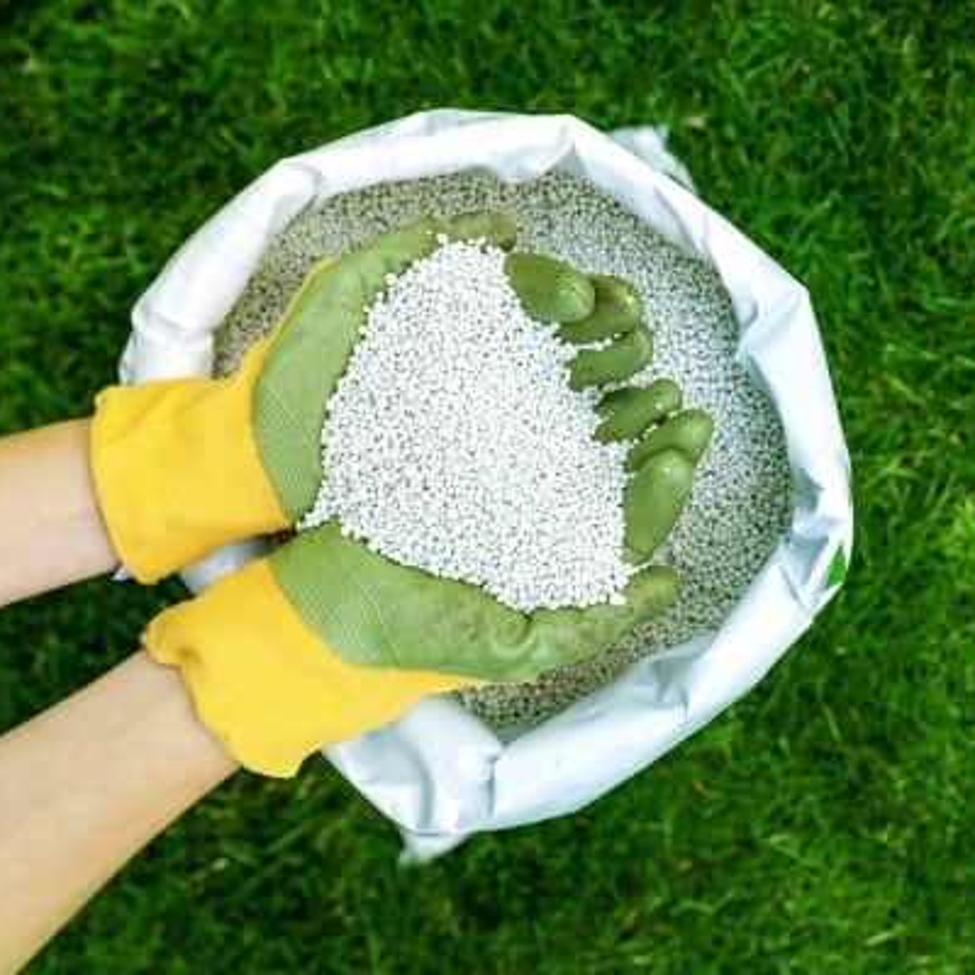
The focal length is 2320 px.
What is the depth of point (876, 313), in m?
1.168
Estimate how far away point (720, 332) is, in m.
1.070
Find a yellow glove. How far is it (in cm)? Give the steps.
Pixel: (359, 642)
Edge pixels: (159, 661), (671, 598)
Size in pixels = sqrt((671 - 159)**2 + (661 - 598)**2) = 516 px
Real size ~ 21.4 cm
Depth = focal length * real size / size in pixels = 2320 * 21.4 / 516 = 96.2 cm
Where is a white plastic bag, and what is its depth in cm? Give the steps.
Pixel: (661, 688)
Edge pixels: (413, 118), (654, 754)
Size in pixels = sqrt((654 - 413)**2 + (754 - 118)**2) = 680 px
Real size ~ 29.7 cm
Depth = focal length * real size / size in pixels = 2320 * 29.7 / 680 = 101.3 cm
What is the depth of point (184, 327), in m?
1.032
